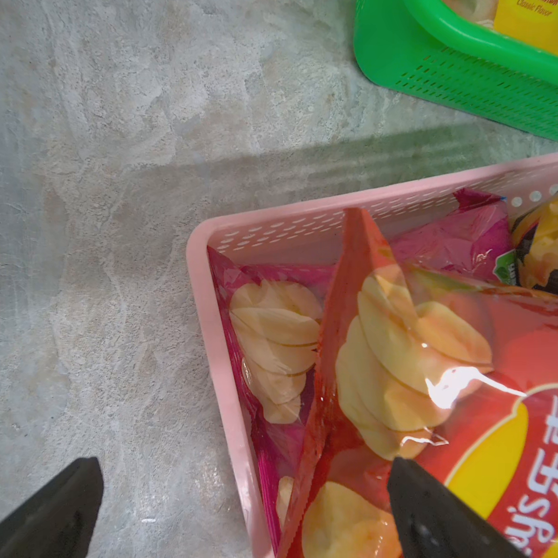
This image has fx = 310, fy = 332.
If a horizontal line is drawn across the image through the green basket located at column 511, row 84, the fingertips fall below it.
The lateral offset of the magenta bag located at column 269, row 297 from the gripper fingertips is 1.2 cm to the right.
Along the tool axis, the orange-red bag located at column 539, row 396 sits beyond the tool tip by 1.7 cm.
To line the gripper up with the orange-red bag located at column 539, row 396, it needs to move 9.9 cm to the right.
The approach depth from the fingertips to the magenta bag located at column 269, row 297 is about 8.9 cm.
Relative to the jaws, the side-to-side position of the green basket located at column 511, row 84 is 21.3 cm to the right.
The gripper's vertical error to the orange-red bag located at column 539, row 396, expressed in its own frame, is 1.1 cm up.
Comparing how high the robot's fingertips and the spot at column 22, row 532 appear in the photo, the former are higher.
